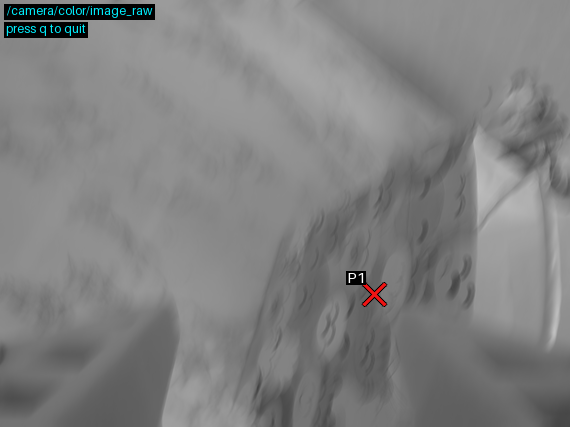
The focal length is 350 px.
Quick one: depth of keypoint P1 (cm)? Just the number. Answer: 24.9
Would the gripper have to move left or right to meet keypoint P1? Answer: right
